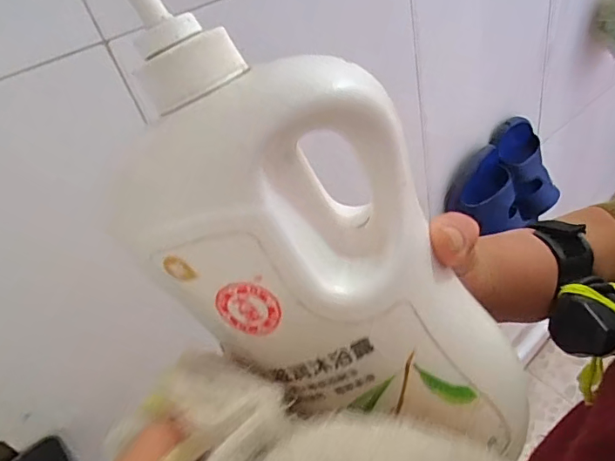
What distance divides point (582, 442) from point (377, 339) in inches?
7.63

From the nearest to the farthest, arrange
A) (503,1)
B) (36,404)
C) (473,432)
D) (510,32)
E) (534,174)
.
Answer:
(473,432), (36,404), (534,174), (503,1), (510,32)

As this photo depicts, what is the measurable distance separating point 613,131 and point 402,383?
1.456 metres

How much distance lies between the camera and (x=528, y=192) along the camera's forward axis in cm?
72.8

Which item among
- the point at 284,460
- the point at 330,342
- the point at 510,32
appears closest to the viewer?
the point at 284,460

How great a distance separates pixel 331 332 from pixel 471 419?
79 mm

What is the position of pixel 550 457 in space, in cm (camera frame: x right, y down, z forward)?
(19.0, 17.5, 37.4)

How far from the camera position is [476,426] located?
0.702ft

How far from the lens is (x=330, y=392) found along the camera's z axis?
0.661 ft

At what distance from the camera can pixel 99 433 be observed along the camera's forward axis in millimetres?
501

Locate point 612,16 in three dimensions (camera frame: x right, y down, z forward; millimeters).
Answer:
(521, -367, 725)

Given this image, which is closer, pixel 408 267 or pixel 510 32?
pixel 408 267

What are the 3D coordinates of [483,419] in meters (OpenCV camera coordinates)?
(0.077, 0.082, 0.214)

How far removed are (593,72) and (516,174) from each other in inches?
26.27

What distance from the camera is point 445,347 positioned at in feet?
0.663

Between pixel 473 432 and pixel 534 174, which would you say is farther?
pixel 534 174

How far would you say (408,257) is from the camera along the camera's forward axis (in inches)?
7.56

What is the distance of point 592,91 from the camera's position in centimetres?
119.2

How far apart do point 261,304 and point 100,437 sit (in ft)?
1.270

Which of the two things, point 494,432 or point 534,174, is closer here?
point 494,432

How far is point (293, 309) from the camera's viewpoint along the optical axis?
184 mm

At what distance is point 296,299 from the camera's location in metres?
0.182

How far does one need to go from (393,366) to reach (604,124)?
4.689 ft
